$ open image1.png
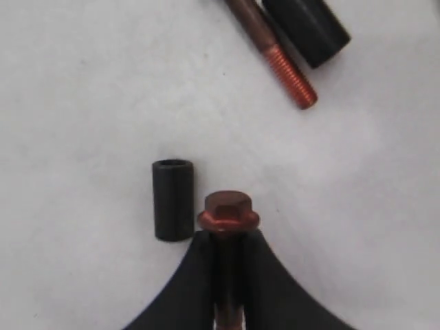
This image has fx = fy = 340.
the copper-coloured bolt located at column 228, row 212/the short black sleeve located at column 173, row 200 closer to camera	The copper-coloured bolt.
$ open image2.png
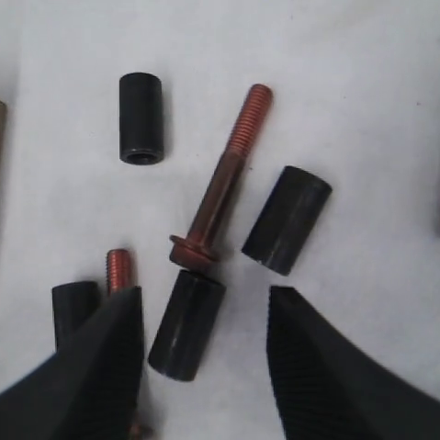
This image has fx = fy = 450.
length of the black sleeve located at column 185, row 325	0.04 m.
